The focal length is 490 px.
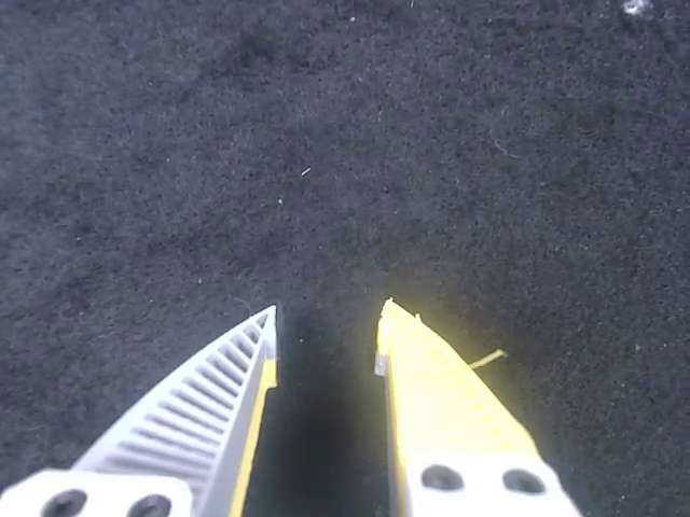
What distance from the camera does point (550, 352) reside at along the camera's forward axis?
169 millimetres

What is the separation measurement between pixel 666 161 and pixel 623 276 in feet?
0.146

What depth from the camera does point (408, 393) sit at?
9.7cm

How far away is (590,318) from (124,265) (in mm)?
154

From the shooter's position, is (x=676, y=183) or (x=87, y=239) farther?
(x=676, y=183)

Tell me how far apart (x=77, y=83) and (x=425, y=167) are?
106 mm

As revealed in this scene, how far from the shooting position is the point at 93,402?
0.465 feet

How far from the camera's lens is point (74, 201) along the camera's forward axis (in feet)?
0.457

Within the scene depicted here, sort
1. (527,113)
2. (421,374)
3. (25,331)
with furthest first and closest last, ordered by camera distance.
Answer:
(527,113), (25,331), (421,374)

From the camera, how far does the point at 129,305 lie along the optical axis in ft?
0.469

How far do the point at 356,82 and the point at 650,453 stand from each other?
0.556 ft

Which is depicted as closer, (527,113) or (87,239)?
(87,239)

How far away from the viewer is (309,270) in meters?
0.152

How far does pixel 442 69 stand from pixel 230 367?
0.115 m

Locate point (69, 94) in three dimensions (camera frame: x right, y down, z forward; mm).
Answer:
(-78, -46, 138)

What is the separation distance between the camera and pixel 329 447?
15.5 cm

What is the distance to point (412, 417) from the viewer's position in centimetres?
9.0

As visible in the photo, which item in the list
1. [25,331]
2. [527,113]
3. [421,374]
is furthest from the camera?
[527,113]

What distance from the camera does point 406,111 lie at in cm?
15.6

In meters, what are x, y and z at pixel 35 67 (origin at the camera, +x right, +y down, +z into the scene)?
(-0.086, -0.054, 0.136)

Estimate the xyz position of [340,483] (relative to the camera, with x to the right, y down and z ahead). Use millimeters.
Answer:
(-1, 72, 156)

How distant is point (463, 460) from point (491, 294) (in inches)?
3.68

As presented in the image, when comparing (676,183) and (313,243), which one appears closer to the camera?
(313,243)
